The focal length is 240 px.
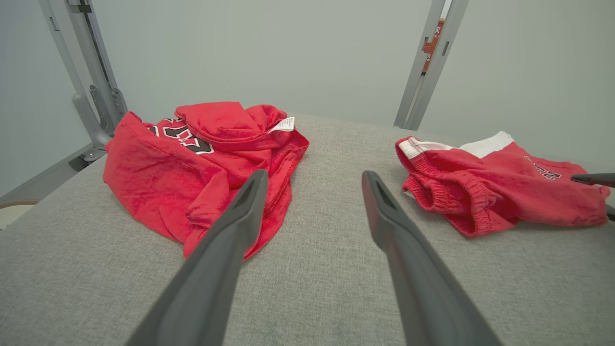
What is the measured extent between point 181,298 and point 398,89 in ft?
2.44

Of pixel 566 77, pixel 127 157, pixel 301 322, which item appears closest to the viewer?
pixel 301 322

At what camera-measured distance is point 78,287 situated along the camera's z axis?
6.70 inches

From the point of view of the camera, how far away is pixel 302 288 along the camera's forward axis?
0.18 metres

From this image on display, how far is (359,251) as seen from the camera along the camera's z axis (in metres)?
0.21

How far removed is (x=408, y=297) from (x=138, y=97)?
1.03m

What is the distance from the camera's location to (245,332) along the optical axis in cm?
15.8

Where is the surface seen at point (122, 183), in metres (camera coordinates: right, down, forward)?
(-0.175, 0.018, 0.218)

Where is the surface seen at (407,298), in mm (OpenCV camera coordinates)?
(27, 36, 61)

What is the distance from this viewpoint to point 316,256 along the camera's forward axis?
0.20 m

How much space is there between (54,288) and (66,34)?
0.86 metres

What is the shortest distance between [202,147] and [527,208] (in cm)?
33.6

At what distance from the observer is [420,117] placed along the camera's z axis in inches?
28.28

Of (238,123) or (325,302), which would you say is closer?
(325,302)

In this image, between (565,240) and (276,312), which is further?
(565,240)

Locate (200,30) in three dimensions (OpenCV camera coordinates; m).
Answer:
(-0.312, -0.391, 0.676)

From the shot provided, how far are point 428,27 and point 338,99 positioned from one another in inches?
11.73

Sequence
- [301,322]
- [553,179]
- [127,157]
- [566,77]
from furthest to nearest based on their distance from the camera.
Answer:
[566,77]
[553,179]
[127,157]
[301,322]

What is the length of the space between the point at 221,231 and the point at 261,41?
0.71 metres

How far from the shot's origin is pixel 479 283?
193 millimetres

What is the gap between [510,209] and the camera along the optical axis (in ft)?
0.73

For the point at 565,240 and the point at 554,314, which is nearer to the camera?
the point at 554,314

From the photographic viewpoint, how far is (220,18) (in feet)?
2.13
